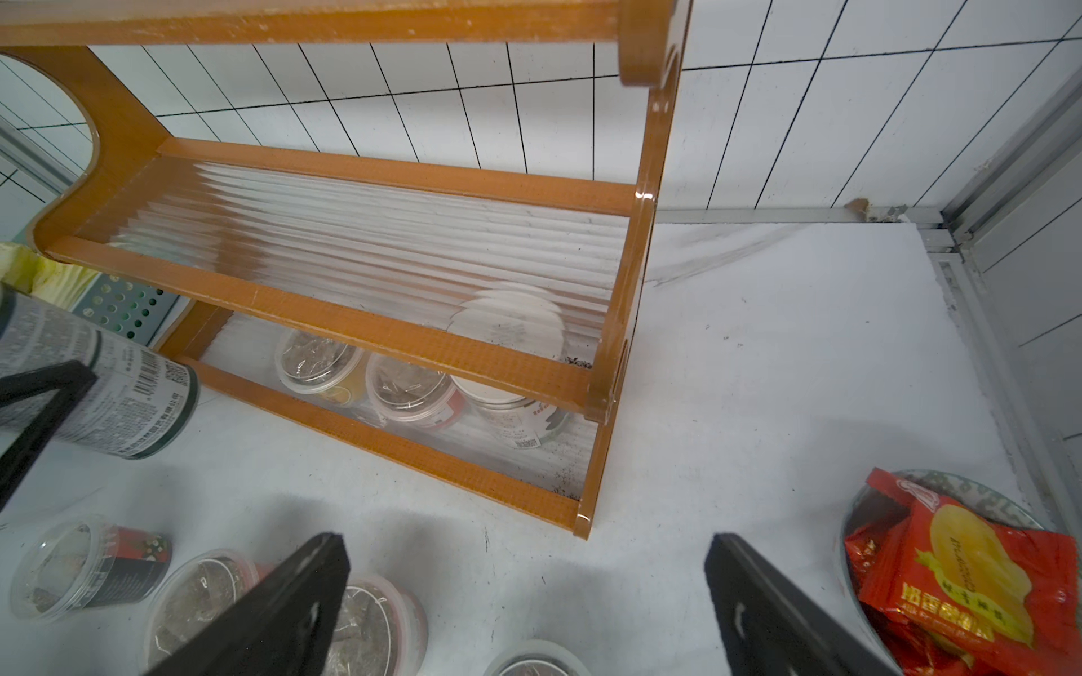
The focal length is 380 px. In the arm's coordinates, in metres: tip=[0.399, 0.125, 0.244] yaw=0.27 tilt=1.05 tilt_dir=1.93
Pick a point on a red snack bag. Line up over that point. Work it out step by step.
Red snack bag: at (952, 566)
Where the gripper would land: (571, 586)
Offset right in the image ≈ 0.205 m
Offset up in the image ≈ 0.007 m
Image right, in the arm's axes = (cos(yaw), sin(yaw)) = (cos(0.27), sin(0.27)) = (0.964, 0.267)
Image up, in the arm's axes = (-sin(yaw), cos(yaw)) = (-0.267, 0.964)
Move = offset right × image right + offset up × image up = 0.205 × (0.964, 0.267) + 0.007 × (-0.267, 0.964) = (0.196, 0.061) m
Target = tip + move = (0.399, 0.125) + (0.196, 0.061) = (0.595, 0.186) m
Length of the move = √(0.196² + 0.061²) = 0.205 m
Lined up already (within 0.02 m)? 0.205 ≥ 0.02, so no
